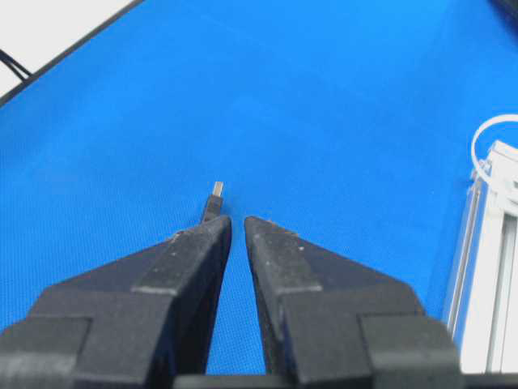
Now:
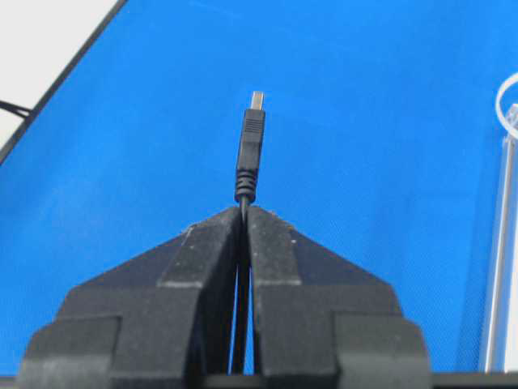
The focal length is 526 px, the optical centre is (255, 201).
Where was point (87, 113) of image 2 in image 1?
[86, 88]
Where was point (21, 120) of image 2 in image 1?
[19, 81]
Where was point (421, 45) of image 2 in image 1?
[404, 96]
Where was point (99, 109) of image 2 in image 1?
[98, 86]
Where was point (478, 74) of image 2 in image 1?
[451, 130]
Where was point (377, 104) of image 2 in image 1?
[360, 136]
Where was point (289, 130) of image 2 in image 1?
[277, 141]
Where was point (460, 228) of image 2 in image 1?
[423, 254]
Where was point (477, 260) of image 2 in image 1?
[436, 284]
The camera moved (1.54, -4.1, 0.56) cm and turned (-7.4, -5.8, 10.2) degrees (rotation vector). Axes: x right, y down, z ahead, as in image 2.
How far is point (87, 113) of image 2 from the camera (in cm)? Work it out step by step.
Match in image 1: (86, 88)
Lens distortion: small
Without the rotation = (86, 88) rotated by (7.4, 5.8, -10.2) degrees = (115, 47)
Shift in y = 47 - 113 = -66 px
Pixels from centre = 47 - 201 = -154 px
Depth = (focal length * move down - pixels from centre * move ahead) / shift = (526 * (-4.1) - (-154) * 0.56) / (-66) = (-2156.6 - (-86.24)) / (-66) = -2070.36 / (-66) = 31.4 cm
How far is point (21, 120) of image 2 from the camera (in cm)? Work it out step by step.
Match in image 1: (19, 81)
Lens distortion: small
Without the rotation = (19, 81) rotated by (7.4, 5.8, -10.2) degrees = (51, 53)
Shift in y = 53 - 120 = -67 px
Pixels from centre = 53 - 201 = -148 px
Depth = (focal length * move down - pixels from centre * move ahead) / shift = (526 * (-4.1) - (-148) * 0.56) / (-67) = (-2156.6 - (-82.88)) / (-67) = -2073.72 / (-67) = 31.0 cm
